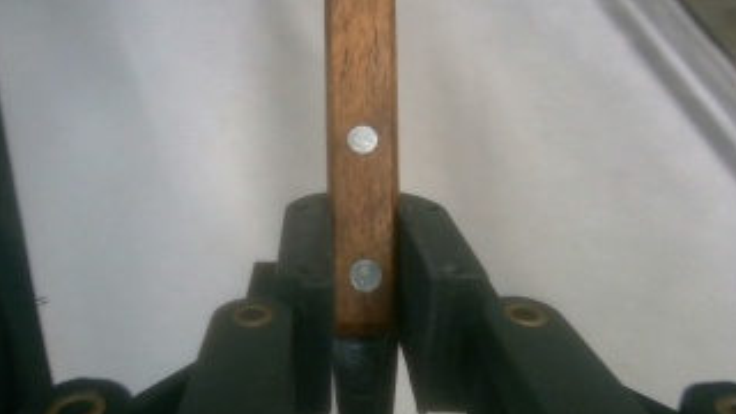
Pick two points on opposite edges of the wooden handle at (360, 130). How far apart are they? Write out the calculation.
True span ≈ 1.2 cm
Edges: (327, 131), (396, 130)
Span in the image = √((396 − 327)² + (131 − 130)²) = 69 px
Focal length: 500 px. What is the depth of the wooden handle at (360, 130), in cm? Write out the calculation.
Distance from the camera = focal length × true span / span in the image = 500 × 1.2 / 69 = 8.7 cm
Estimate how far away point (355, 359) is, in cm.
8.7
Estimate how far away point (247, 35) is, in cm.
18.4
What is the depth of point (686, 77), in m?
0.169
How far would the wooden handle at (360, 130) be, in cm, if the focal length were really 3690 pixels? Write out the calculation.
Distance from the camera = focal length × true span / span in the image = 3690 × 1.2 / 69 = 64.2 cm
